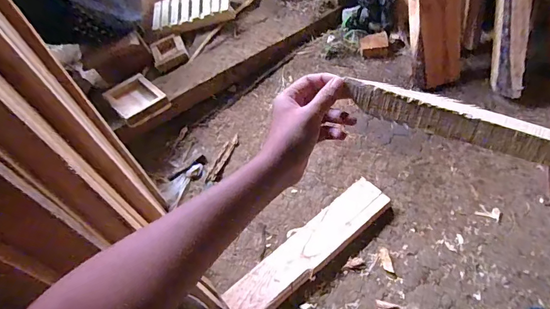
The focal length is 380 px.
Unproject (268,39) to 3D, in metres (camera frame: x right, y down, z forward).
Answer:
(-0.019, -0.375, 1.258)

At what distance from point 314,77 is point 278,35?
86.7cm

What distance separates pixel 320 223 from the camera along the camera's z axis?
2.813ft

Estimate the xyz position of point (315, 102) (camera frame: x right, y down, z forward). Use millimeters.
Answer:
(46, -57, 421)

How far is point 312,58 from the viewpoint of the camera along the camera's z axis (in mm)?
1246

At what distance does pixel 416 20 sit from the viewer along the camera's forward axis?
101.1 centimetres

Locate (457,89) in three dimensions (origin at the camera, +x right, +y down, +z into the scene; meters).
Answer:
(0.539, -0.192, 1.088)

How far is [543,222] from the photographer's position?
31.34 inches

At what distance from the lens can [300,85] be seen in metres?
0.457

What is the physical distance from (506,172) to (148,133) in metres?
0.933

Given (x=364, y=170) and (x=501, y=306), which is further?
(x=364, y=170)

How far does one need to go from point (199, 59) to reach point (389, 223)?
76.5 cm

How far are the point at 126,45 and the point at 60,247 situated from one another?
0.875m

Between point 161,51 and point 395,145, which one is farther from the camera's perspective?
point 161,51

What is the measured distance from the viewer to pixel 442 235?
824 millimetres

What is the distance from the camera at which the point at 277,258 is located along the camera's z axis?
2.721 ft

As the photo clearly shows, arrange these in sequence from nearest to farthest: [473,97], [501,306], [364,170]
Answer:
1. [501,306]
2. [364,170]
3. [473,97]

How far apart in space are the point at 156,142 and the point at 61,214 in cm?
67.3

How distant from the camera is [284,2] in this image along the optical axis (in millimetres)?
1318

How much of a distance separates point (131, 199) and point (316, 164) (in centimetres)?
46.6

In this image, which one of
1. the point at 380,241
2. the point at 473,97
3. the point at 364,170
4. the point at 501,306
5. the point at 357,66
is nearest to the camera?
the point at 501,306

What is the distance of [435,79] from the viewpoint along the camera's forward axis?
1.073 metres

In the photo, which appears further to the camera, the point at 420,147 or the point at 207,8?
the point at 207,8
